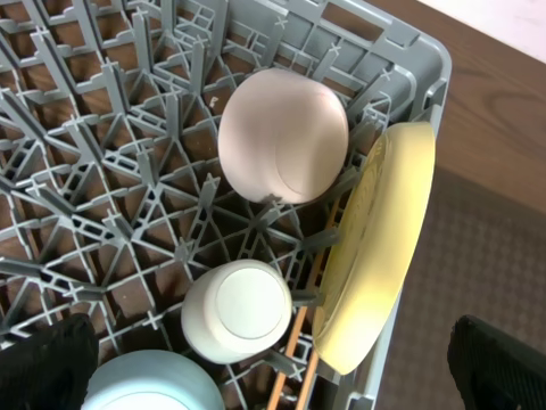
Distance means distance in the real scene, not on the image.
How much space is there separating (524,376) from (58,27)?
1.469 feet

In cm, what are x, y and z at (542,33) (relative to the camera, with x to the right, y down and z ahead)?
(36.3, -23.1, 49.7)

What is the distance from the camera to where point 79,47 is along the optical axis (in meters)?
0.357

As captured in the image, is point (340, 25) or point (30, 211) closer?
point (30, 211)

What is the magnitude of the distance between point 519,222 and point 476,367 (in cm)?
44.6

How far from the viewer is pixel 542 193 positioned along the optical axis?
474 millimetres

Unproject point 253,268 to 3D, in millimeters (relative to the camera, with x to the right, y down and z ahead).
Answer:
(-13, 40, 237)

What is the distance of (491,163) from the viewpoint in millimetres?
466

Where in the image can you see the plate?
[380,251]

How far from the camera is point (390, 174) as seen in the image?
20.2 centimetres

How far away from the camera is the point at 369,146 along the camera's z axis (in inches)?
16.18

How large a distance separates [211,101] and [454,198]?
0.981 feet

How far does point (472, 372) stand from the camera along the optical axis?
85 millimetres

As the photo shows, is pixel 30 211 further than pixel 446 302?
No

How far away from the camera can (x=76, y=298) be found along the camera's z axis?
301 millimetres

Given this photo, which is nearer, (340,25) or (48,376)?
(48,376)

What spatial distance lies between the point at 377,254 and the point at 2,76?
372 mm

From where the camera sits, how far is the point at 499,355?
75 mm
